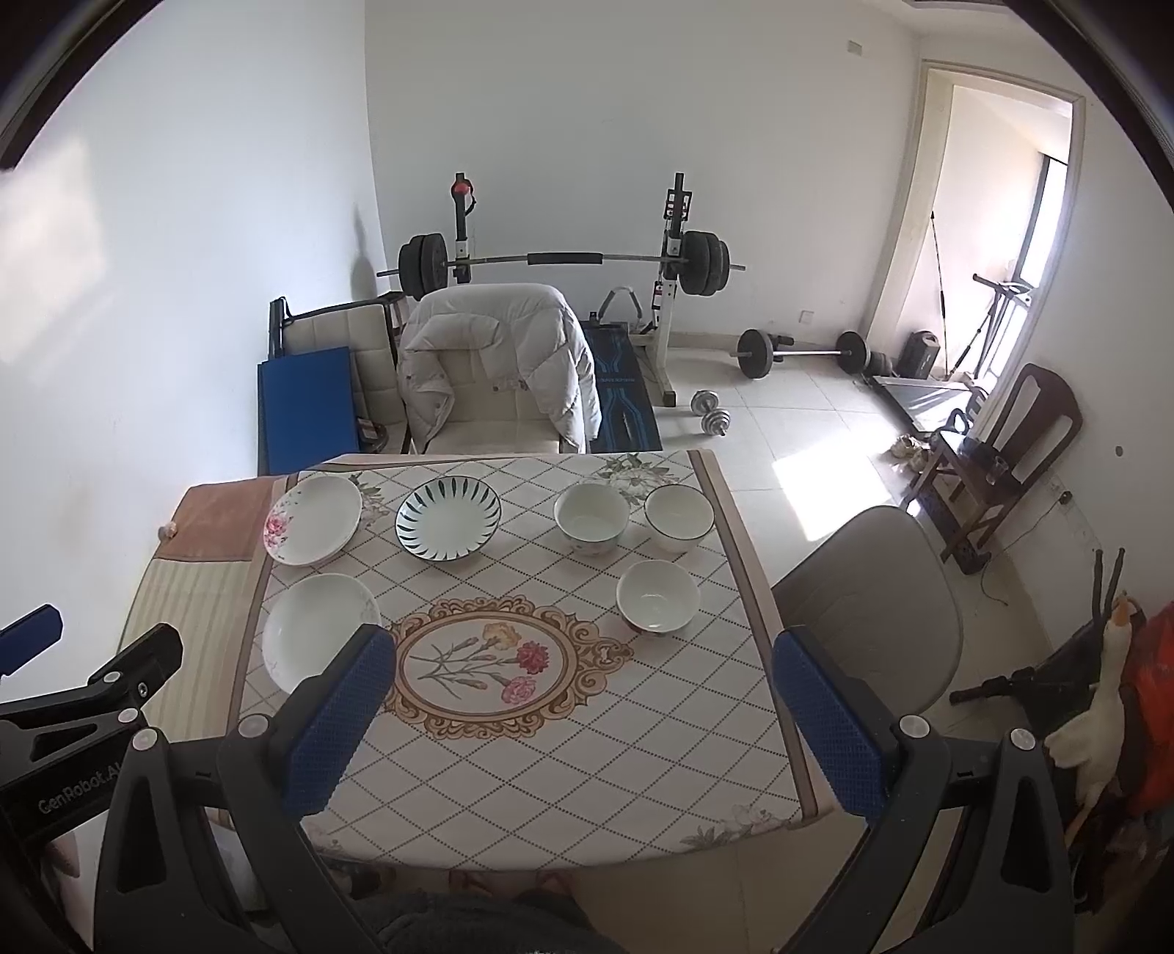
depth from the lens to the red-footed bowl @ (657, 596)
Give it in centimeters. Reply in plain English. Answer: The distance from the camera to the red-footed bowl @ (657, 596) is 66.1 centimeters.
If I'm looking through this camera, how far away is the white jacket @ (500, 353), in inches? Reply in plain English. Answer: Relative to the camera, the white jacket @ (500, 353) sits at a depth of 48.2 inches.
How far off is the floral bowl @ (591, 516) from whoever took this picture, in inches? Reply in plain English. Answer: In this image, the depth of the floral bowl @ (591, 516) is roughly 29.9 inches.
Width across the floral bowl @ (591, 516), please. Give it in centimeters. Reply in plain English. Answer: The real-world width of the floral bowl @ (591, 516) is close to 12.0 centimeters.
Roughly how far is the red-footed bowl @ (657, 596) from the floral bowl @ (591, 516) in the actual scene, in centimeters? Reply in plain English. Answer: The actual distance between the red-footed bowl @ (657, 596) and the floral bowl @ (591, 516) is close to 18.2 centimeters.
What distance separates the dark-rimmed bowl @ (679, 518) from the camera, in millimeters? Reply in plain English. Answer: The dark-rimmed bowl @ (679, 518) has a depth from the camera of 762 millimeters.
